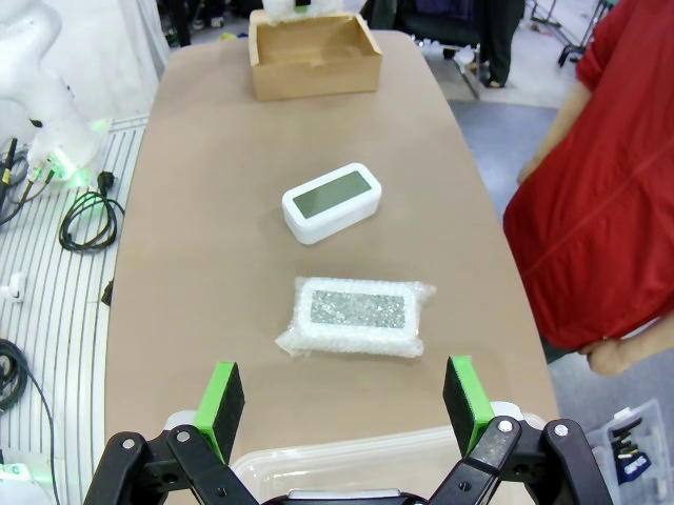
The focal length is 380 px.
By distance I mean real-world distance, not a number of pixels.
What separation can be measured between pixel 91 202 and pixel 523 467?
886mm

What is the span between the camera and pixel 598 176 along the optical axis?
1.551 ft

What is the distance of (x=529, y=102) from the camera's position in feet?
7.198

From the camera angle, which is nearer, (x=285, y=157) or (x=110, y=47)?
(x=285, y=157)

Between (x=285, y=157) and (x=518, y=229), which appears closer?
(x=285, y=157)

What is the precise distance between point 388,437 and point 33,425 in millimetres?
626

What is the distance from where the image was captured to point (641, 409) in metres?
1.171

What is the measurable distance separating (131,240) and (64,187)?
40.2cm

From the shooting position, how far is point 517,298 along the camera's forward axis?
1.683ft

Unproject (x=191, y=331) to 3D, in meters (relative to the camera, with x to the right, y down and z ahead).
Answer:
(-0.191, 0.093, 0.472)

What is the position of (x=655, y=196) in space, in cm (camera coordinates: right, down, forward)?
(42.0, -8.6, 37.7)

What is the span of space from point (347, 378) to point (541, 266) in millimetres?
416

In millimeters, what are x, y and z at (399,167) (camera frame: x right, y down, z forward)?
(102, -154, 619)

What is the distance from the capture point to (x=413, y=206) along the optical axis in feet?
1.905

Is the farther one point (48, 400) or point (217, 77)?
point (217, 77)

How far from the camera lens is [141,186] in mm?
585

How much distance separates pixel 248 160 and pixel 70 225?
0.452m

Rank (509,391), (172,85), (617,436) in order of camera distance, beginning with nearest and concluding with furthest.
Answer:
(509,391)
(172,85)
(617,436)

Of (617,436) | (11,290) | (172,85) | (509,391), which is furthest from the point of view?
(617,436)

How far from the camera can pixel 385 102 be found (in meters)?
0.702

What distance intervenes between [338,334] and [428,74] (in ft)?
2.071

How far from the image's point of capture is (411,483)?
392 millimetres

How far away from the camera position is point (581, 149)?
50.7cm
